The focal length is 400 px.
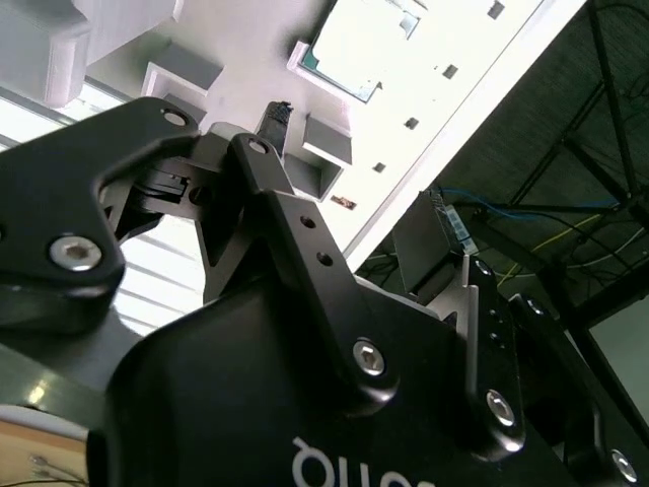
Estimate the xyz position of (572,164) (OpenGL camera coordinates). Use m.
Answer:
(0.732, 0.226, -1.165)

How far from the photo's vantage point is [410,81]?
0.26m

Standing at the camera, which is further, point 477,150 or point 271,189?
point 477,150

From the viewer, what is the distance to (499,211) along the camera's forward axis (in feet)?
3.87

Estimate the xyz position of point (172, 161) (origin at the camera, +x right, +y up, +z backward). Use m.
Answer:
(-0.036, 0.019, -0.097)

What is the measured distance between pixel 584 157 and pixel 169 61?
3.708ft

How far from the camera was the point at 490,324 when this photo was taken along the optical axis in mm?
98

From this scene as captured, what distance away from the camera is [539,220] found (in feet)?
4.25

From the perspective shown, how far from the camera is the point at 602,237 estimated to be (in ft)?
4.40

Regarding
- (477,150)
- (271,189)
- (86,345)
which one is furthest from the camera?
(477,150)

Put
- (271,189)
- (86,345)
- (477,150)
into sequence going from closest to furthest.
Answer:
1. (86,345)
2. (271,189)
3. (477,150)

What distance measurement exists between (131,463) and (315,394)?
29 millimetres

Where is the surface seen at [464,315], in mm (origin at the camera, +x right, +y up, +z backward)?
(35, -18, -99)

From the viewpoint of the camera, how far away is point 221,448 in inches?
2.14

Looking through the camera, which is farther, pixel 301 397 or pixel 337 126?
pixel 337 126

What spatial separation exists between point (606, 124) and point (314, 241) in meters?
1.31

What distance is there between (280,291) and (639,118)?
1.38m

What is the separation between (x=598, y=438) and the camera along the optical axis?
0.293 ft

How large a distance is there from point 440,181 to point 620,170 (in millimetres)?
515

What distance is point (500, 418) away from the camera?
0.241 ft

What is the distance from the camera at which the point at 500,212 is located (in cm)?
117.6

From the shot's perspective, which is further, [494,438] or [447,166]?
[447,166]

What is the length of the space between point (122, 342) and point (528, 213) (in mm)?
1317
